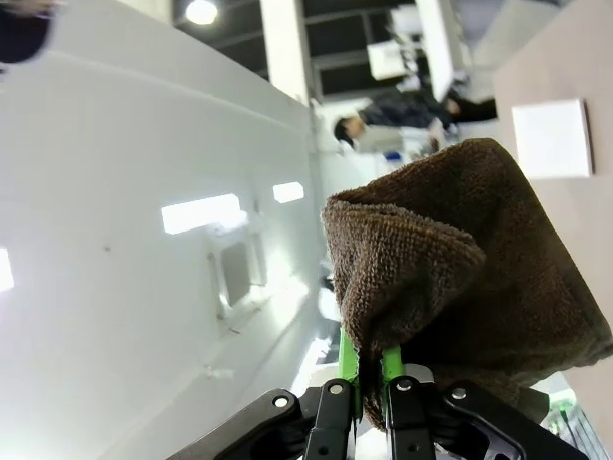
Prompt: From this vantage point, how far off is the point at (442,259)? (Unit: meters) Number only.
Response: 0.10

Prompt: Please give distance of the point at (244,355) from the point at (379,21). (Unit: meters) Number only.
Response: 5.17

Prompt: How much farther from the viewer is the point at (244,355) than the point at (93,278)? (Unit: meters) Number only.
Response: 1.46

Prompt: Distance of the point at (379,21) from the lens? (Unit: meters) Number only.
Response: 5.12

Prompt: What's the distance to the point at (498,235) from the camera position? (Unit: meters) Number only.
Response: 0.12

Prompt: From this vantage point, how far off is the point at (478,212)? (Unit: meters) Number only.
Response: 0.12

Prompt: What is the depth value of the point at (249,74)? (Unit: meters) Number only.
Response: 3.73

